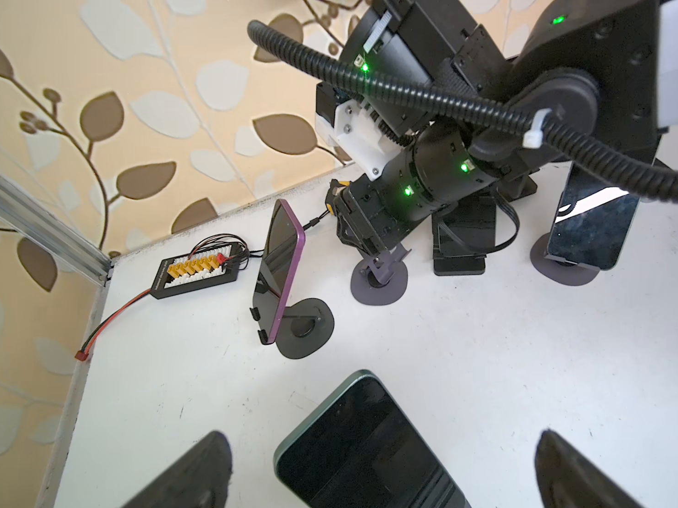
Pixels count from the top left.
Someone says the dark phone located at (355, 461) is nearer to the camera than the purple phone located at (285, 241). Are they right?
Yes

If a depth map placed the purple phone located at (285, 241) at the distance where the dark phone located at (355, 461) really is, would the mapped distance for the purple phone located at (285, 241) be too high or too low?
Too low

With pixel x growing to the right, is the gripper's x-coordinate larger or smaller than the purple phone located at (285, 241)'s in the camera image?
Larger

